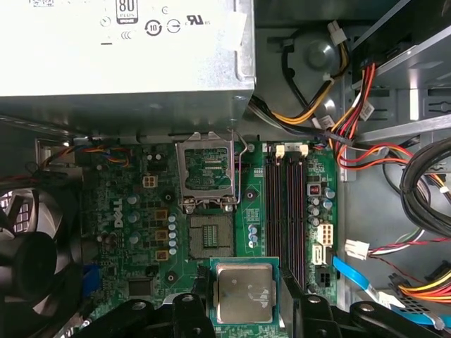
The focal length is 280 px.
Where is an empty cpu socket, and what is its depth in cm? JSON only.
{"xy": [211, 236], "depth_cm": 25.3}
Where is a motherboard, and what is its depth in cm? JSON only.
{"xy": [134, 211], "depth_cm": 24.9}
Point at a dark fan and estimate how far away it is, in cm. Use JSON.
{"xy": [28, 253], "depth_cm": 14.9}
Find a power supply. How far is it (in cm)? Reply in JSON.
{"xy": [126, 49], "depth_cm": 11.1}
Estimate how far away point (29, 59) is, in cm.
11.1
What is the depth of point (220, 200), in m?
0.250
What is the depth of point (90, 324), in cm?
8.9
